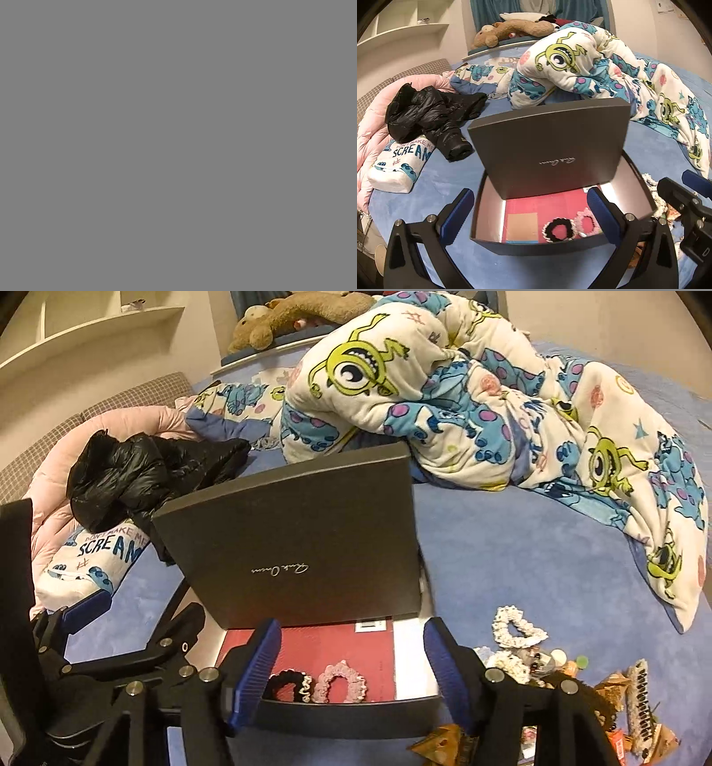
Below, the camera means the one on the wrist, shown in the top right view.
[INFO] camera depth of the pink scrunchie at 587,222: 25.2 cm
[INFO] the cartoon blanket at 601,73/the dark grey box at 538,245 closer to camera: the dark grey box
[INFO] distance from the pink scrunchie at 587,222 to the black jacket at 425,118: 74.7 cm
[INFO] Distance (pixel 563,159, the dark grey box at 538,245): 16.7 cm
[INFO] depth order the black jacket at 425,118 vs pixel 446,56 - farther: pixel 446,56
[INFO] pixel 497,251 range from camera: 20.3 cm
[INFO] depth at pixel 435,83: 83.5 cm
[INFO] pixel 636,105 ↔ pixel 556,61 distance: 46.1 cm
